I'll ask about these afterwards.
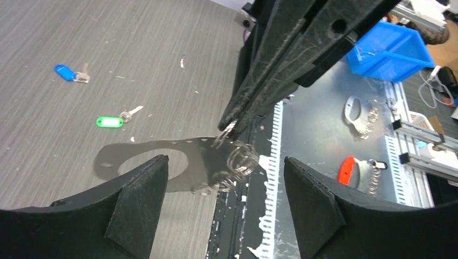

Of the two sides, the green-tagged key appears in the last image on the left.
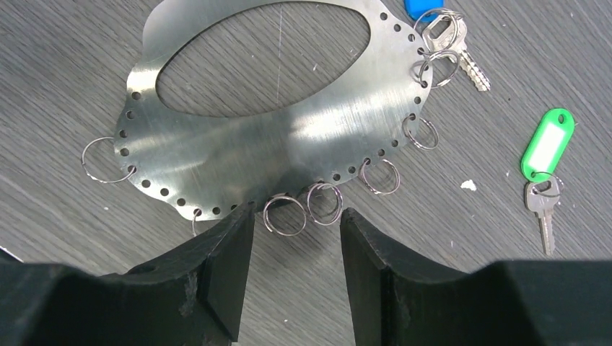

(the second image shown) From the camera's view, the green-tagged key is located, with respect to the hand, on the right.
